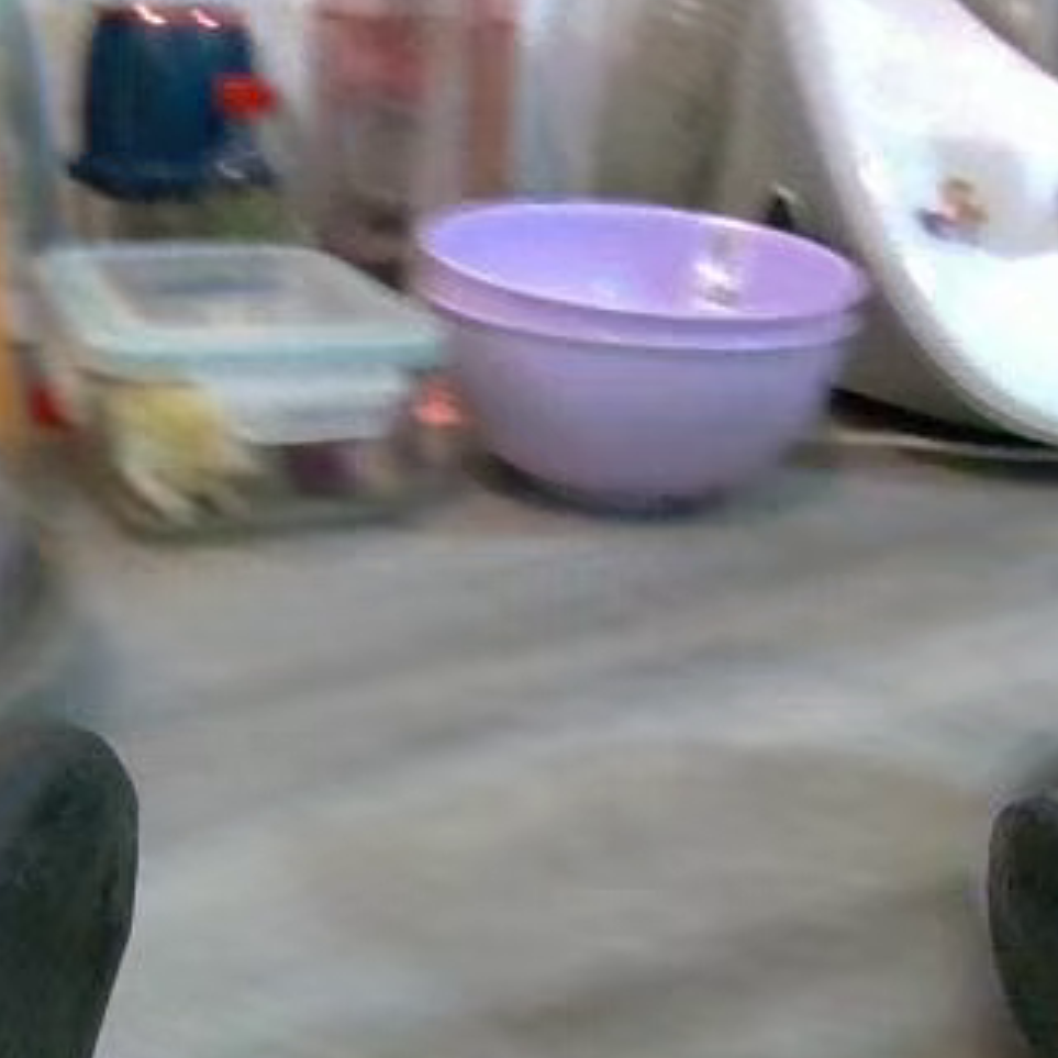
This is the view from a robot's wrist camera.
the lilac bowl real width = 0.120 m
lens-to-lilac bowl distance = 0.380 m
